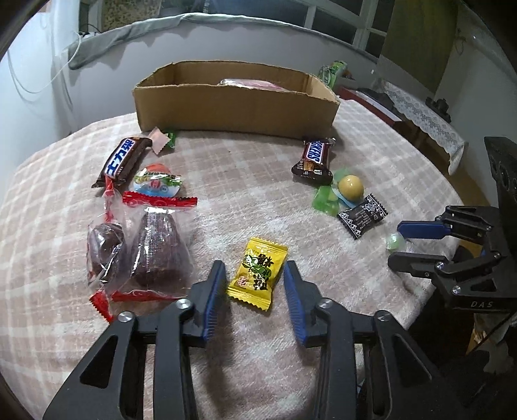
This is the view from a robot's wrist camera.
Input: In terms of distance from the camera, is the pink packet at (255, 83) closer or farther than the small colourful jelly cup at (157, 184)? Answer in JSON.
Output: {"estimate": "farther"}
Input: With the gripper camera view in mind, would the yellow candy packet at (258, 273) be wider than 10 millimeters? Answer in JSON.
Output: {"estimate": true}
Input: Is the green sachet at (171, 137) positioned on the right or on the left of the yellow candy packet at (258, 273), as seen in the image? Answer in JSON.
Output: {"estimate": "left"}
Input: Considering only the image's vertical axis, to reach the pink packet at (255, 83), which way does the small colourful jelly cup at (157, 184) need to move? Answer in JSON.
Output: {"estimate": "up"}
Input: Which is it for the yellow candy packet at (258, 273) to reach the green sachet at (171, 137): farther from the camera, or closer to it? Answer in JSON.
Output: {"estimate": "farther"}
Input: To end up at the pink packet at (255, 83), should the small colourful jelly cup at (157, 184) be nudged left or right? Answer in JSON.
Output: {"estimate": "right"}
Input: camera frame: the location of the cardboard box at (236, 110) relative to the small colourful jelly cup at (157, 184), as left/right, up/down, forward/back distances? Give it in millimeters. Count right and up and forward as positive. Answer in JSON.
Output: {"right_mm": 57, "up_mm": 94, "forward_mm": 58}
